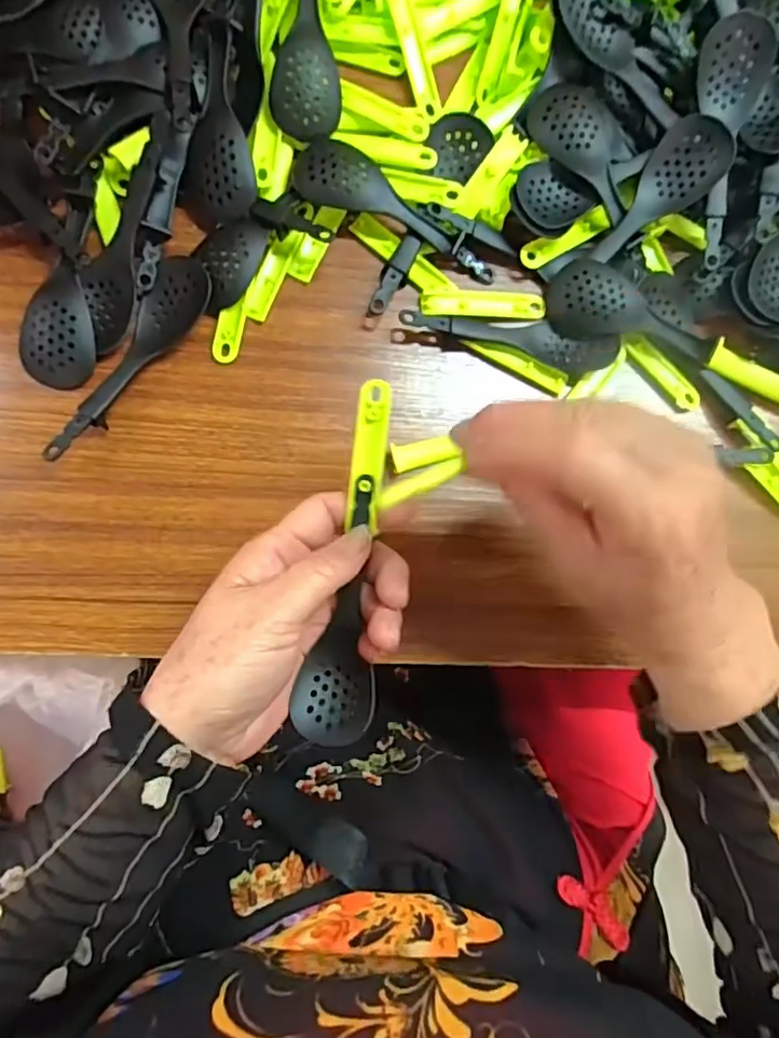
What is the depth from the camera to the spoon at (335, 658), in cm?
30.3
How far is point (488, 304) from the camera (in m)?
0.361
